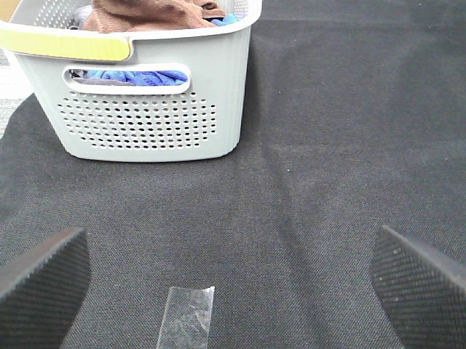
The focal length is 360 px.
Gripper direction (vertical, image) to get closer to the blue cloth at (170, 78): up.
For the basket at (190, 120) to line up with the gripper, a person would need to move it in this view to the right.
Compared with the blue cloth at (170, 78), the jaws are further to the right in the image.
